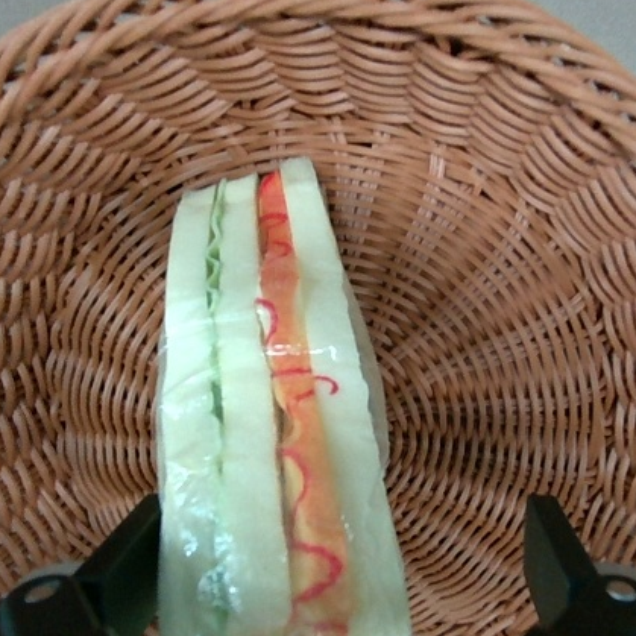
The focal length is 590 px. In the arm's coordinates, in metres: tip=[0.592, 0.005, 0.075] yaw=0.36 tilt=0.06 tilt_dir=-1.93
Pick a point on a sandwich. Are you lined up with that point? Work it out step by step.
Sandwich: at (273, 430)
Spot straight below the gripper: (356, 504)
Offset right in the image ≈ -0.016 m
Offset up in the image ≈ 0.032 m
Image right, in the arm's axes = (cos(yaw), sin(yaw)) = (cos(0.36), sin(0.36)) = (0.936, 0.352)
Image up, in the arm's axes = (-sin(yaw), cos(yaw)) = (-0.352, 0.936)
Move = offset right × image right + offset up × image up = -0.016 × (0.936, 0.352) + 0.032 × (-0.352, 0.936) = (-0.026, 0.024) m
New position = tip + move = (0.592, 0.005) + (-0.026, 0.024) = (0.566, 0.029) m
Distance to move = √((-0.026)² + 0.024²) = 0.035 m
Lined up (within 0.02 m)? 0.035 ≥ 0.02, so no
